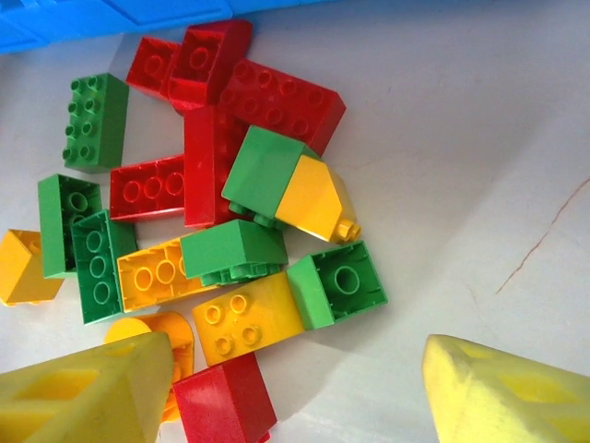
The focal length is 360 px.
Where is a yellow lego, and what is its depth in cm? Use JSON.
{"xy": [254, 316], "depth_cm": 17.8}
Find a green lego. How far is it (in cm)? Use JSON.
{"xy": [97, 108], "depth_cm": 23.7}
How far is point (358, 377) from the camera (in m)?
0.175
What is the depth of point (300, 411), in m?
0.184
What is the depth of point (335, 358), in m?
0.180
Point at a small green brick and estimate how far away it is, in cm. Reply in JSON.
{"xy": [236, 251], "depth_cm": 15.5}
